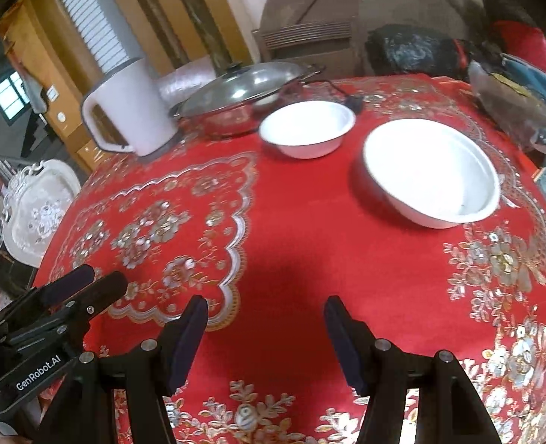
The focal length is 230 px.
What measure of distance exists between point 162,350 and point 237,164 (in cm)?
31.3

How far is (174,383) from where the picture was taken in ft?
0.196

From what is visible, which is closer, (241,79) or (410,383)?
(410,383)

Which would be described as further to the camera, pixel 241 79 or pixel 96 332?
pixel 241 79

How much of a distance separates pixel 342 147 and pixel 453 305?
245 millimetres

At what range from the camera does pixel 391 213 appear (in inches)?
8.67

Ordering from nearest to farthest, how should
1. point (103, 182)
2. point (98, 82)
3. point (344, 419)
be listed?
1. point (344, 419)
2. point (98, 82)
3. point (103, 182)

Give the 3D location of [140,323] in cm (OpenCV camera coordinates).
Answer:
(-15.7, 11.7, 22.2)

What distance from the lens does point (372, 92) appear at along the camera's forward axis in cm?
40.0

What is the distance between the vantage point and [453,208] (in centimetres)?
19.5

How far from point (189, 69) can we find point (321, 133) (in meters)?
0.826

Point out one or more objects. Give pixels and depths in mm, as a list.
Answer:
- bowls (431, 173): 222 mm

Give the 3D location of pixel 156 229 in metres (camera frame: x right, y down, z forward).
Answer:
(-0.173, 0.009, 0.313)

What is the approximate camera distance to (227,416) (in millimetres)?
142

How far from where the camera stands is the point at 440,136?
203mm

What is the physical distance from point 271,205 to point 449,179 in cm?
22.0

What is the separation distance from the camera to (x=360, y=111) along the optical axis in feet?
1.137

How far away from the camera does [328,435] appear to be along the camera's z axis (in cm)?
11.5
